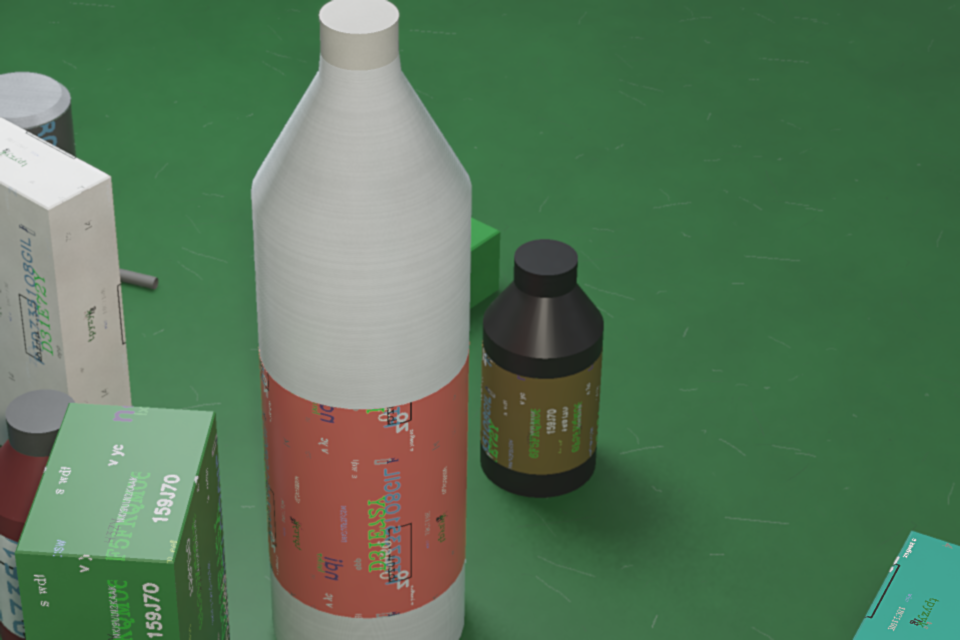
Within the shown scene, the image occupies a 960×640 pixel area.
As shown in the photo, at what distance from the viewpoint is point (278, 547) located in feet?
3.318

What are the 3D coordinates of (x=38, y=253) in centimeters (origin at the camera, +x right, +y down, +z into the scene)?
(-20.0, -3.0, 105.5)

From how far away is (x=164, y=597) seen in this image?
0.869 meters

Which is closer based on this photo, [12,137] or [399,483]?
[399,483]

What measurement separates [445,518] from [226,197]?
1.336 feet

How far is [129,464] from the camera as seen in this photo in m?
0.903

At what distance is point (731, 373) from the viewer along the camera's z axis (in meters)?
1.220

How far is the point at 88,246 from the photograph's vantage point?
3.486 feet

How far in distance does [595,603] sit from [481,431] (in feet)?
0.373

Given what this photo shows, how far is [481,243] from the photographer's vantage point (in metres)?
1.245

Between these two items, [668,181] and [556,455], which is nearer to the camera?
[556,455]

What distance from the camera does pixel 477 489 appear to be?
114.0 cm

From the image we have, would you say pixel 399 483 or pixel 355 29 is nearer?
pixel 355 29

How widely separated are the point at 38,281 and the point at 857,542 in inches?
15.95

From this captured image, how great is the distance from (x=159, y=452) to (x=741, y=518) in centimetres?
33.5

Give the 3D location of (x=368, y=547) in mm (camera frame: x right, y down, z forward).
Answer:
(-47, 96, 983)

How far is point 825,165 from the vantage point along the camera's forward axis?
138.8cm
